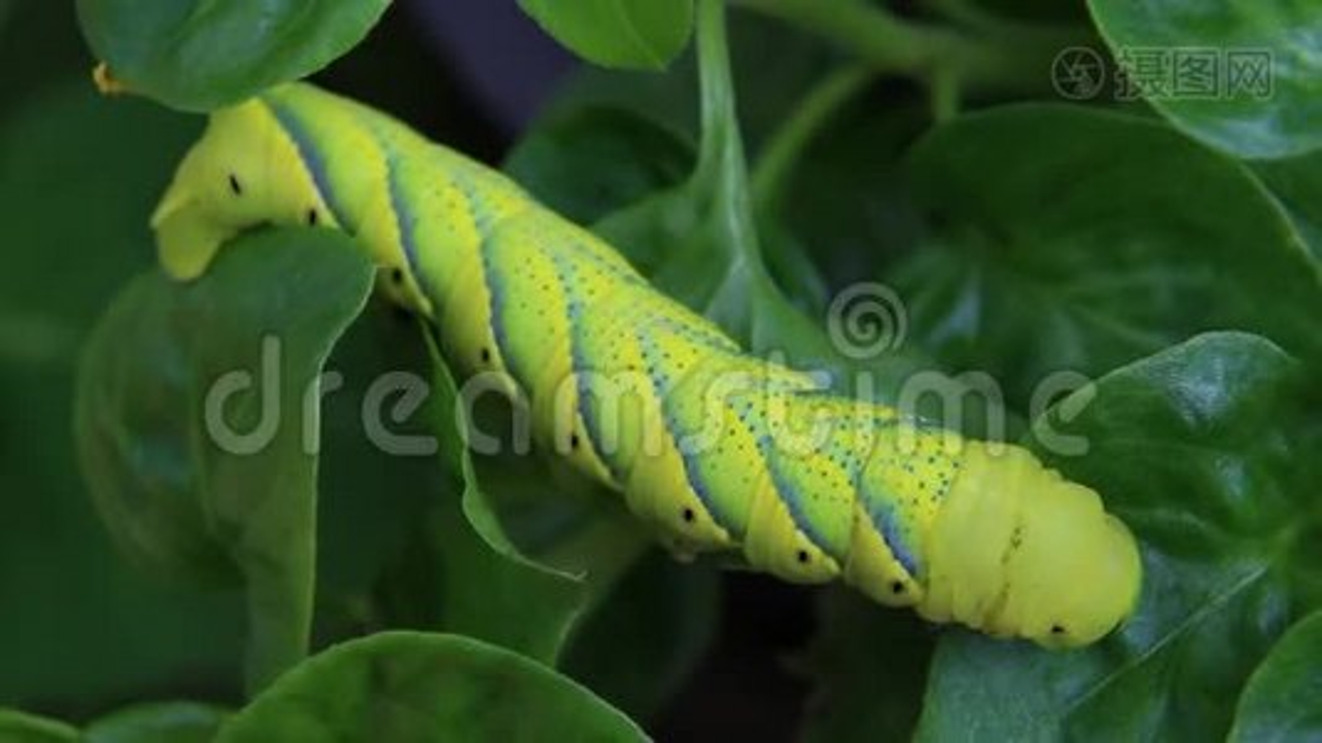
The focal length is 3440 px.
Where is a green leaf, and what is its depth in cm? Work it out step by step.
Location: (221, 424)
Edges: (236, 241), (251, 682)
Apparent span = √((251 − 236)² + (682 − 241)²) = 441 px
Actual span ≈ 4.4 cm
Depth = focal length × actual span / apparent span = 3440 × 4.4 / 441 = 34.3 cm
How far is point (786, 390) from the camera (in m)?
0.344
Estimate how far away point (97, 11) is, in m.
0.334
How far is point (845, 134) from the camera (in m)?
0.409
